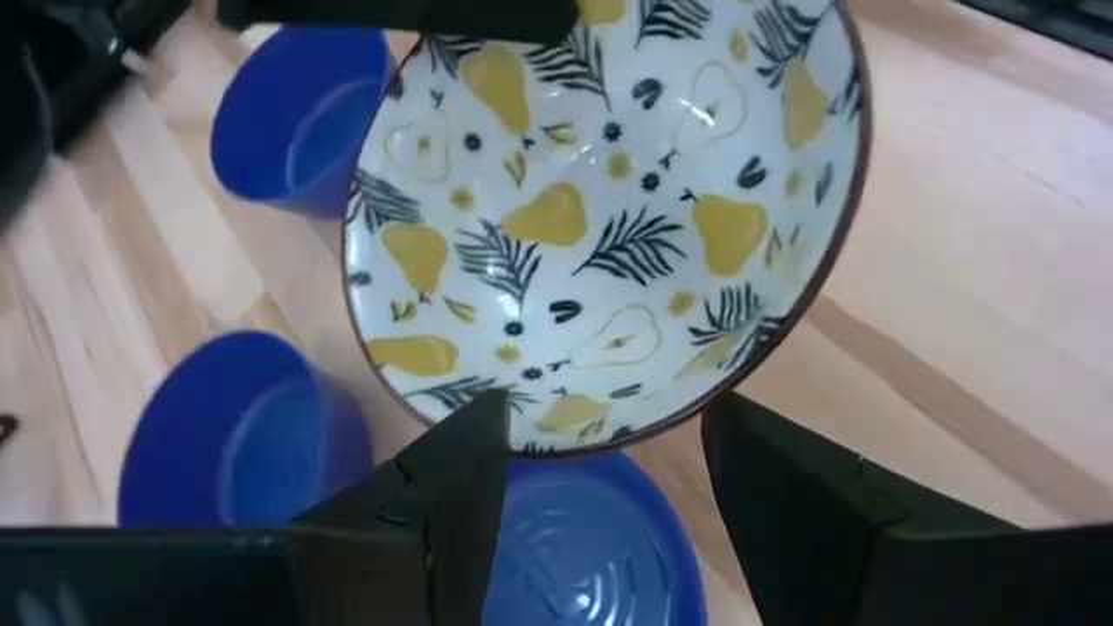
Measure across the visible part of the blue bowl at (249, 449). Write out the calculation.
Real size ≈ 11.2 cm
Edges: (134, 431), (363, 426)
Size in the image = √((363 − 134)² + (431 − 426)²) = 229 px
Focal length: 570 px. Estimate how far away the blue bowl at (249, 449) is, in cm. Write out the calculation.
Distance from the camera = focal length × real size / size in the image = 570 × 11.2 / 229 = 27.9 cm
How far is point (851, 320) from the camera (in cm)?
20.9
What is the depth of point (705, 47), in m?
0.131
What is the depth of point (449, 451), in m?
0.077
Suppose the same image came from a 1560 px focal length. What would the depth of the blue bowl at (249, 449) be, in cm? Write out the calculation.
Distance from the camera = focal length × real size / size in the image = 1560 × 11.2 / 229 = 76.3 cm
